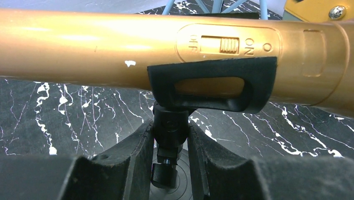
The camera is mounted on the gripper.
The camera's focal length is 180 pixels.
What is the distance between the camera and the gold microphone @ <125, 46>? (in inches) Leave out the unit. 2.6
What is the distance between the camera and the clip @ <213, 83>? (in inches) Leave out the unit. 2.7
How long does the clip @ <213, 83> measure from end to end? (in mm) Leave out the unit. 44
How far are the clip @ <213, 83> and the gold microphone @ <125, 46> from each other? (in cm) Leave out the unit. 3.5
